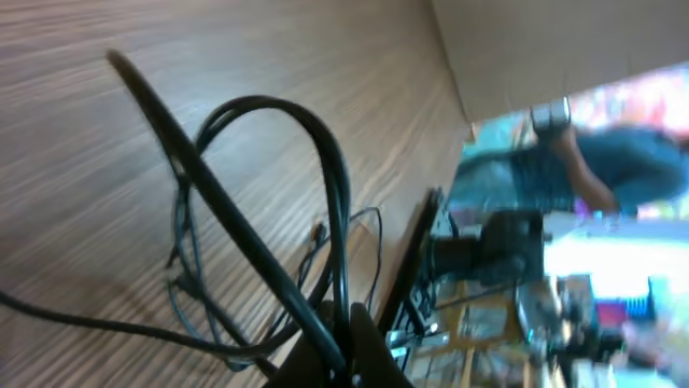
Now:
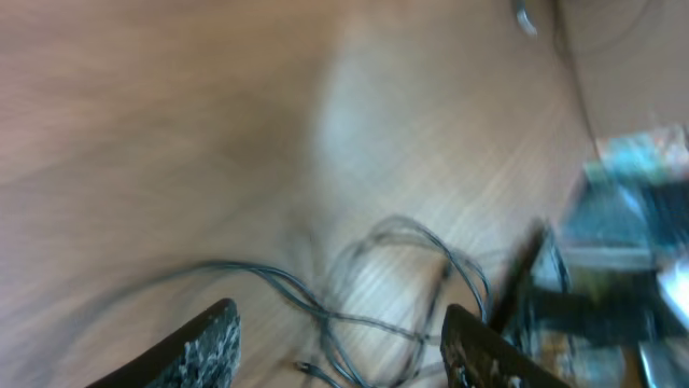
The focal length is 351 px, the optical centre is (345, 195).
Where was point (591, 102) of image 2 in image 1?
[463, 94]
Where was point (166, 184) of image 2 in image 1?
[48, 132]
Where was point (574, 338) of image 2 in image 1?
[467, 284]
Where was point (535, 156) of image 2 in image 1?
[423, 135]
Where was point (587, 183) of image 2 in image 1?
[465, 159]
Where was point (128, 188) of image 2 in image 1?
out of view
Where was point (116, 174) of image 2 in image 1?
out of view
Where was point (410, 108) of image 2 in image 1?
[311, 80]
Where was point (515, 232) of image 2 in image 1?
[412, 201]
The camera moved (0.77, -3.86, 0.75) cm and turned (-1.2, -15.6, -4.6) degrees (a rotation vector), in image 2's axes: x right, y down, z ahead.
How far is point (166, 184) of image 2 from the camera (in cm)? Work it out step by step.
Match in image 1: (48, 132)
Lens distortion: small
Corrected for the turn = (48, 132) rotated by (1.2, 15.6, 4.6) degrees = (188, 118)
Shift in y = 118 - 184 = -66 px
Pixels from centre = 118 - 195 = -77 px
Depth = (focal length * move down - pixels from centre * move ahead) / shift = (351 * (-3.86) - (-77) * 0.75) / (-66) = (-1354.86 - (-57.75)) / (-66) = -1297.11 / (-66) = 19.7 cm
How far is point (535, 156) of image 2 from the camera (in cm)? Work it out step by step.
Match in image 1: (423, 135)
Lens distortion: small
Corrected for the turn = (423, 135) rotated by (1.2, 15.6, 4.6) degrees = (539, 132)
Shift in y = 132 - 156 = -24 px
Pixels from centre = 132 - 195 = -63 px
Depth = (focal length * move down - pixels from centre * move ahead) / shift = (351 * (-3.86) - (-63) * 0.75) / (-24) = (-1354.86 - (-47.25)) / (-24) = -1307.61 / (-24) = 54.5 cm
